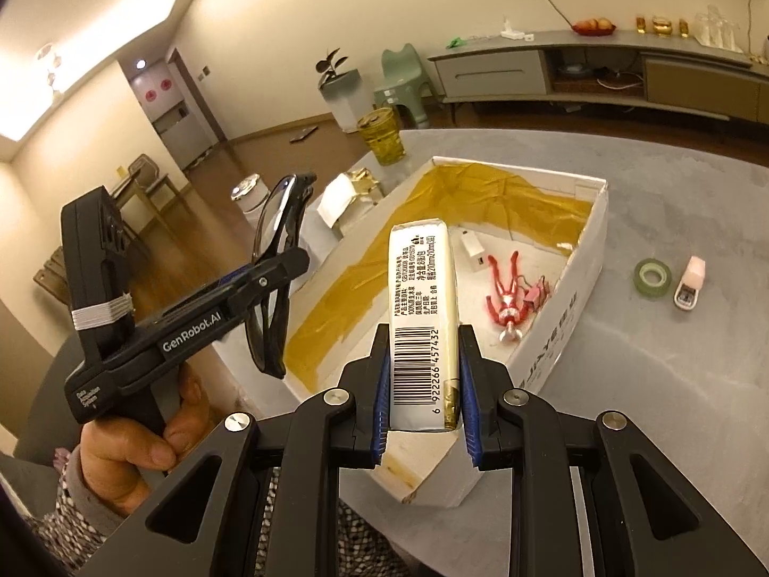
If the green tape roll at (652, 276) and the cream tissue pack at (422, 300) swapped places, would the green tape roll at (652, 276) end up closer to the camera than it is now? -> yes
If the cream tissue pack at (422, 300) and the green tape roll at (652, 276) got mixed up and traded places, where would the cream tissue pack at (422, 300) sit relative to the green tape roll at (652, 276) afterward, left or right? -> right
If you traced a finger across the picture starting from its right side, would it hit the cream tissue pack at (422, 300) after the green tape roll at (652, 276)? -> yes
